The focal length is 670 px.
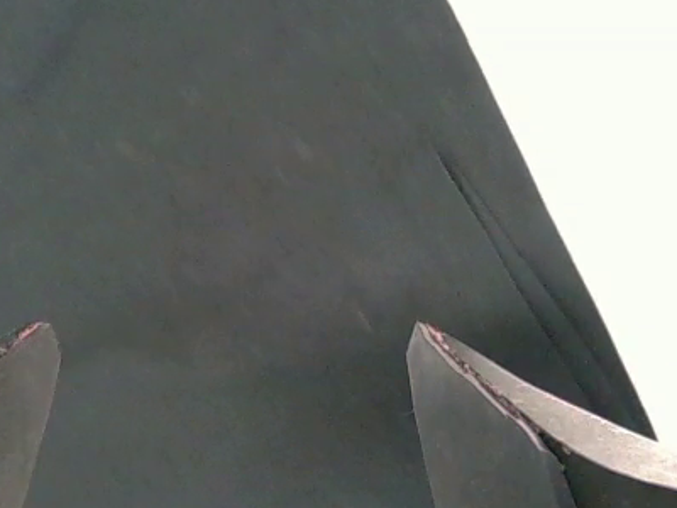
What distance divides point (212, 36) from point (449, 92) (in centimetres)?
9.8

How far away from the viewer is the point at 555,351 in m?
0.253

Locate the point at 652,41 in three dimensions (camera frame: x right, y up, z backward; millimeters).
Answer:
(105, 72, -238)

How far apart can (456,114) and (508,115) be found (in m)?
0.018

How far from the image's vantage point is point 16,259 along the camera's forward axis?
0.297 meters

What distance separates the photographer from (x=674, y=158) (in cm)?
24.0

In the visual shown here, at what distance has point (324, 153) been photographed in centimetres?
26.4

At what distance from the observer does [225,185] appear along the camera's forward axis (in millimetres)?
273

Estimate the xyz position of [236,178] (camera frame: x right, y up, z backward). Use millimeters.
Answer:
(-43, 31, -272)

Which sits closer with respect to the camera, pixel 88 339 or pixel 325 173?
pixel 325 173

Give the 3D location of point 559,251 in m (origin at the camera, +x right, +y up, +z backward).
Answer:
(0.079, 0.001, -0.250)

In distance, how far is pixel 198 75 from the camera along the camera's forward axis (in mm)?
271

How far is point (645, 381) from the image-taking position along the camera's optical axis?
0.248 m

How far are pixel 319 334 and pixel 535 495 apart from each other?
0.614 feet

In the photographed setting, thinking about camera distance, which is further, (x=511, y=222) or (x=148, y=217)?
(x=148, y=217)

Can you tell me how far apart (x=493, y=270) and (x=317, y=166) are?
7.8cm

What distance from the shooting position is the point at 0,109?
0.291 meters

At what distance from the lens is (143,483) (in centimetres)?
29.5

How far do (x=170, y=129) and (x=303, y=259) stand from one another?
0.261 feet

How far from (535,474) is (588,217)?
0.582ft
